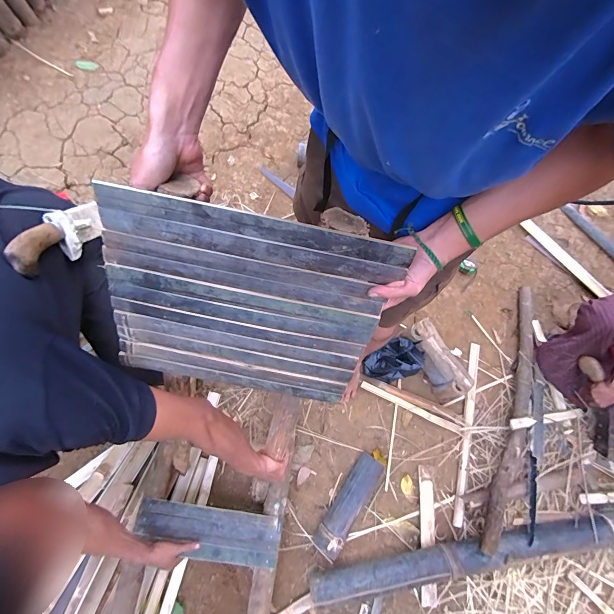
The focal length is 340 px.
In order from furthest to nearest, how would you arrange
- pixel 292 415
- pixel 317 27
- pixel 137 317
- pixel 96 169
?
1. pixel 96 169
2. pixel 292 415
3. pixel 137 317
4. pixel 317 27

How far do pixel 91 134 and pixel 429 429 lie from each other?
1892mm

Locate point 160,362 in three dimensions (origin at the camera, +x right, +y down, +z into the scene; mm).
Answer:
(-265, 100, 613)

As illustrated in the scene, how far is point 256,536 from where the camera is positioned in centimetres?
98.8

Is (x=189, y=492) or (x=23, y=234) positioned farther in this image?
(x=189, y=492)

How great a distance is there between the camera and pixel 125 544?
0.85 m

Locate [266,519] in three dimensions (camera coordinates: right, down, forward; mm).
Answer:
(-121, 626, 1004)

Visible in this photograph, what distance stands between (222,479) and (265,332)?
0.83 metres

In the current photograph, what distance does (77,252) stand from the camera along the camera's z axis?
2.307 feet

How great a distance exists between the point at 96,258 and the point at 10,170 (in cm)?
114.4

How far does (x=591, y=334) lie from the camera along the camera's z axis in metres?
1.04

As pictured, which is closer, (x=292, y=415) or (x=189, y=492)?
(x=292, y=415)

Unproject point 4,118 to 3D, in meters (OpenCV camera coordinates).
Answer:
(-1.368, -0.853, 1.542)

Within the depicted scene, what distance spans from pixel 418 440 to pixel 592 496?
607 millimetres

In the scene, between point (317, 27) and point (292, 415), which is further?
point (292, 415)

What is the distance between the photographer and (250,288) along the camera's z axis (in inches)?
19.29

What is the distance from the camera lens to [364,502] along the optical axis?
1102mm

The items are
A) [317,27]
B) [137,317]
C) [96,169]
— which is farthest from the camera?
[96,169]

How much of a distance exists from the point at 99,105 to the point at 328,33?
1788 mm

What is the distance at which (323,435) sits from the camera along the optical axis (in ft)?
3.97

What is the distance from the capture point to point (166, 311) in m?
0.53

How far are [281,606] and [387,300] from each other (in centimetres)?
106.3

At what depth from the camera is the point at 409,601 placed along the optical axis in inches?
41.96
